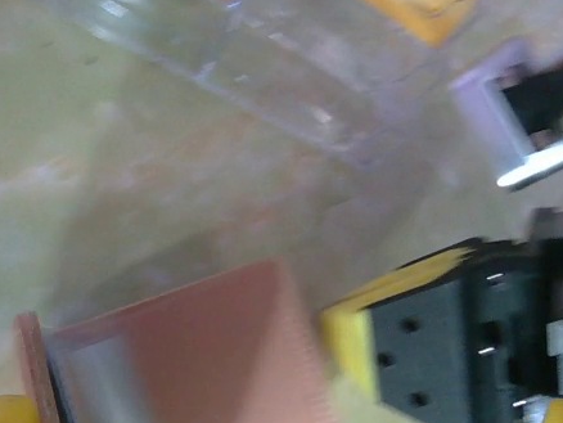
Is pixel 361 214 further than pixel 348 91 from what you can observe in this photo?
No

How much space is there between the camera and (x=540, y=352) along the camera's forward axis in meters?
0.148

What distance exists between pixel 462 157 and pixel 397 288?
0.171 m

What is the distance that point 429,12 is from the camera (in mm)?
242

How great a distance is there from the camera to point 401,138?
0.295 m

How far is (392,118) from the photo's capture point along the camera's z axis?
0.297 m

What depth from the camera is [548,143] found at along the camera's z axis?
137 mm

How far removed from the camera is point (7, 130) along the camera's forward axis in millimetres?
179

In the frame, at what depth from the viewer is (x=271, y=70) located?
0.256 meters

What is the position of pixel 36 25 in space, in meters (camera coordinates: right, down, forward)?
(-0.095, -0.072, 0.198)

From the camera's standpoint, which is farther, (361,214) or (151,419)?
(361,214)

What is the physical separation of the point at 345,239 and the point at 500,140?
11.4cm

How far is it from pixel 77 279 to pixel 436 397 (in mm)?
129

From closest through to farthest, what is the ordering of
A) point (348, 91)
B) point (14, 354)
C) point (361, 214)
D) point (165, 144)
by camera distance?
point (14, 354), point (165, 144), point (361, 214), point (348, 91)

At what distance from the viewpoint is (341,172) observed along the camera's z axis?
260 millimetres

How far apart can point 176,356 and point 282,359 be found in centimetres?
3.1

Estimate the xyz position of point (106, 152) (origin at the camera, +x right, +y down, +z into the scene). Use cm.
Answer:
(-6.8, -2.3, 19.6)
